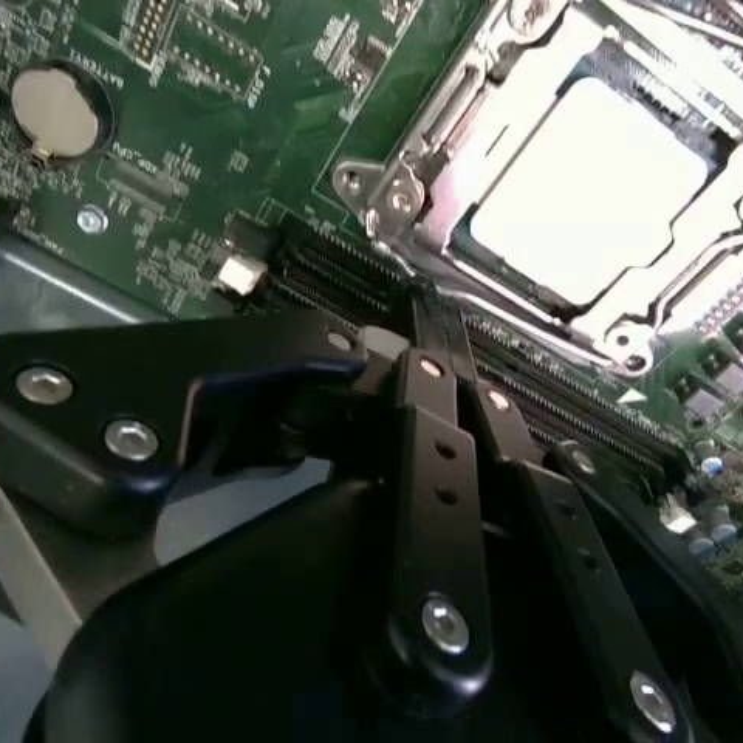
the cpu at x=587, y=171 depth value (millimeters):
138
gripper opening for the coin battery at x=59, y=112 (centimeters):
2.3
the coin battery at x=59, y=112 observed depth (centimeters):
14.1
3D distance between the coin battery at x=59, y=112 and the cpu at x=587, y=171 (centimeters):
12.2
